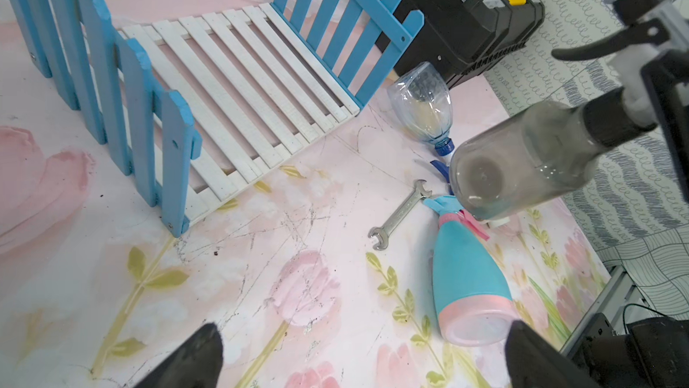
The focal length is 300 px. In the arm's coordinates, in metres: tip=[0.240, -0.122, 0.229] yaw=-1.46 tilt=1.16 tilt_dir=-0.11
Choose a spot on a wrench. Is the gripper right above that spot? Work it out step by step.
Wrench: at (382, 233)
Spot straight below the gripper: (249, 378)
Error right in the image ≈ 0.131 m
Error up in the image ≈ 0.148 m
Image right, in the arm's axes = (cos(yaw), sin(yaw)) = (cos(-1.46), sin(-1.46)) = (0.111, -0.994)
Image up, in the arm's axes = (-sin(yaw), cos(yaw)) = (0.994, 0.111)
Move = error right · image right + error up · image up = 0.131 · (0.111, -0.994) + 0.148 · (0.994, 0.111) = (0.162, -0.114) m
Target = tip + move = (0.240, -0.122) + (0.162, -0.114) = (0.402, -0.236) m
Length of the move = √(0.162² + (-0.114)²) = 0.198 m
Lined up (within 0.02 m)? 0.198 ≥ 0.02, so no
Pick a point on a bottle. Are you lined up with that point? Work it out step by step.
Bottle: at (420, 98)
Spot straight below the gripper: (249, 378)
Error right in the image ≈ 0.170 m
Error up in the image ≈ 0.340 m
Image right, in the arm's axes = (cos(yaw), sin(yaw)) = (cos(-1.46), sin(-1.46)) = (0.111, -0.994)
Image up, in the arm's axes = (-sin(yaw), cos(yaw)) = (0.994, 0.111)
Move = error right · image right + error up · image up = 0.170 · (0.111, -0.994) + 0.340 · (0.994, 0.111) = (0.357, -0.131) m
Target = tip + move = (0.240, -0.122) + (0.357, -0.131) = (0.597, -0.253) m
Length of the move = √(0.357² + (-0.131)²) = 0.380 m
Lined up (within 0.02 m)? 0.380 ≥ 0.02, so no
